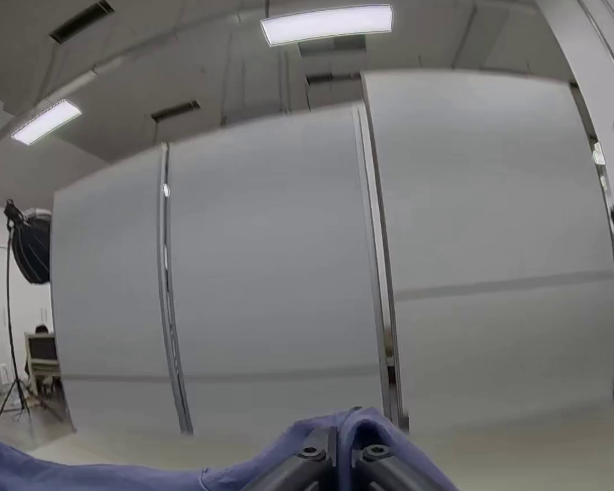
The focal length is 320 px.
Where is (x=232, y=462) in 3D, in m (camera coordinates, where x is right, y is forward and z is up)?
(-0.228, 0.761, -0.600)

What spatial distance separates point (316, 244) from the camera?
1399 millimetres

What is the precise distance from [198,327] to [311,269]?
0.602 metres

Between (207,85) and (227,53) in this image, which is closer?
(227,53)

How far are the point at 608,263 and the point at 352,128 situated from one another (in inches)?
56.23

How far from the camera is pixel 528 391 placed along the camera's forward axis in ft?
3.628

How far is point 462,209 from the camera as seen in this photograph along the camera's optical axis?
129.8cm

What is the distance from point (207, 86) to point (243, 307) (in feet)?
20.987

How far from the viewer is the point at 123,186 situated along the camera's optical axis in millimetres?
1646

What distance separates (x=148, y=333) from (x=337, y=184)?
1.167m

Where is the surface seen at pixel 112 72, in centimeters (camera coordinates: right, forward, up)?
(-379.4, 512.9, 348.8)

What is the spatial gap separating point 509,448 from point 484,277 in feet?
2.553

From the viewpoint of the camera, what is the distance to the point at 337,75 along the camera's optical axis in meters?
6.436

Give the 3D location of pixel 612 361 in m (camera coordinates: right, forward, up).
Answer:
(1.510, 1.035, -0.510)

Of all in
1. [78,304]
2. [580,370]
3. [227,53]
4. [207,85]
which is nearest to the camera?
[580,370]

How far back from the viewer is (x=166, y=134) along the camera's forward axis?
775.5 centimetres

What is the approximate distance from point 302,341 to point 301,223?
51.6 centimetres

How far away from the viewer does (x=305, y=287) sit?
4.523ft

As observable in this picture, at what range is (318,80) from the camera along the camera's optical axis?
260.19 inches

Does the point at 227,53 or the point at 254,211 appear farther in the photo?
the point at 227,53

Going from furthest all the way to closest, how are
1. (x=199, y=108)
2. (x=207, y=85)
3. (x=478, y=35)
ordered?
(x=199, y=108) > (x=207, y=85) > (x=478, y=35)

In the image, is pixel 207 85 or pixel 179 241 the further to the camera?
pixel 207 85

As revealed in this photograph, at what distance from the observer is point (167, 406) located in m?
1.407
